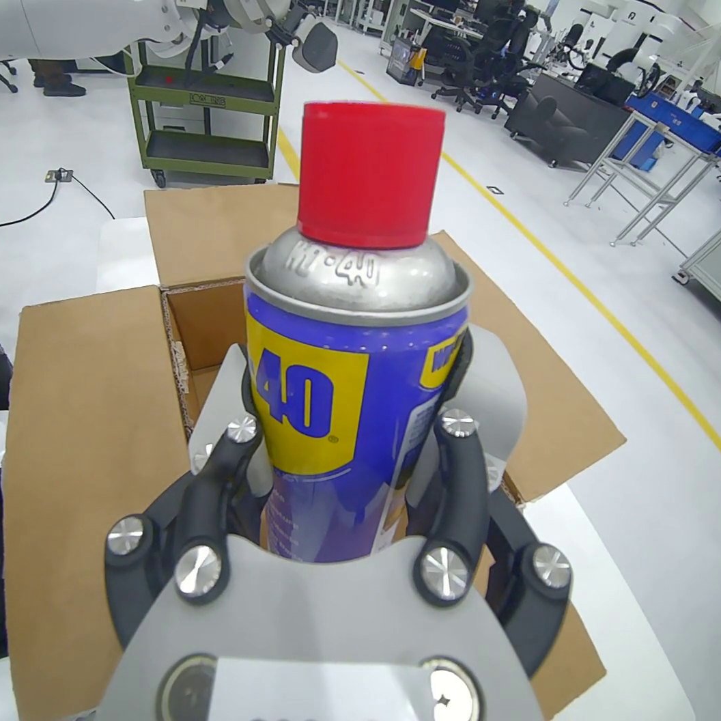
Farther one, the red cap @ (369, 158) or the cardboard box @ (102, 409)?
The cardboard box is the farther one.

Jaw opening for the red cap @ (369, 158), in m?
Just about 0.032 m.

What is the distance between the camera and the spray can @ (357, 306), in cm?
About 7.5 cm from the camera.

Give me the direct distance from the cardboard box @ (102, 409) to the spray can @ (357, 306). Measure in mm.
It comes to 247 mm.

